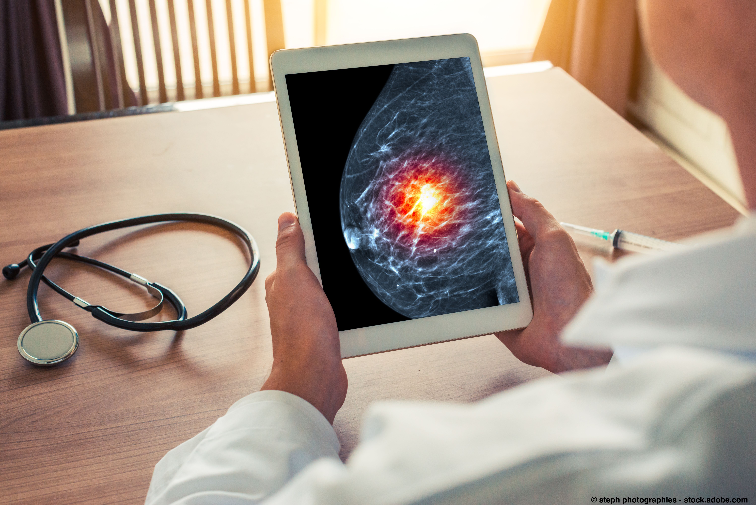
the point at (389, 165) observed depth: 538 millimeters
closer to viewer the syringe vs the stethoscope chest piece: the stethoscope chest piece
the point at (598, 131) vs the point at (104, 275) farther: the point at (598, 131)
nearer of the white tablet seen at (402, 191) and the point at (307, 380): the point at (307, 380)
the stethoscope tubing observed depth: 558 millimeters
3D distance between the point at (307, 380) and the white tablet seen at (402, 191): 165 millimeters
